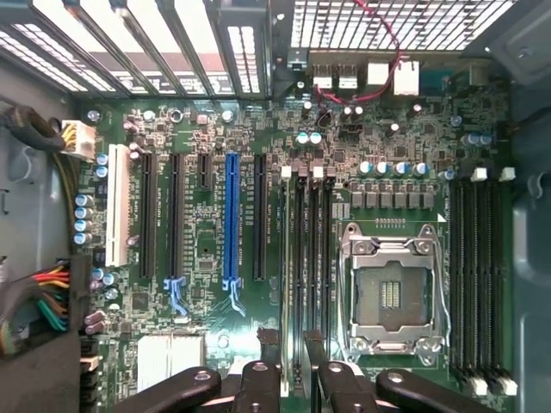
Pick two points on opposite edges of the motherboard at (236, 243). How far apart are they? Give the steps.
Actual size ~ 31.5 cm
Opposite edges: (78, 243), (510, 243)
Size in the image = 510 - 78 = 432 px
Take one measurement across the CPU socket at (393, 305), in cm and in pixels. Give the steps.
Actual size ~ 8.4 cm
Opposite edges: (392, 353), (396, 236)
Size in the image = sqrt((396 - 392)**2 + (353 - 236)**2) = 117 px
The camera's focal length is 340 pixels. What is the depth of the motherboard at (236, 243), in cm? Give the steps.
Distance from the camera = focal length * actual size / size in the image = 340 * 31.5 / 432 = 24.8 cm
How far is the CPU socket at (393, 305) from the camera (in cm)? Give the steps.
Distance from the camera = focal length * actual size / size in the image = 340 * 8.4 / 117 = 24.4 cm
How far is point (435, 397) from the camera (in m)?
0.09
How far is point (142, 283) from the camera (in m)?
0.25
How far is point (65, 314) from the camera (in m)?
0.23
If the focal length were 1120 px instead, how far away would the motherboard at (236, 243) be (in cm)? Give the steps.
Distance from the camera = focal length * actual size / size in the image = 1120 * 31.5 / 432 = 81.7 cm
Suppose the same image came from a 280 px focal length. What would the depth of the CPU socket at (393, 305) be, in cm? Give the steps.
Distance from the camera = focal length * actual size / size in the image = 280 * 8.4 / 117 = 20.1 cm
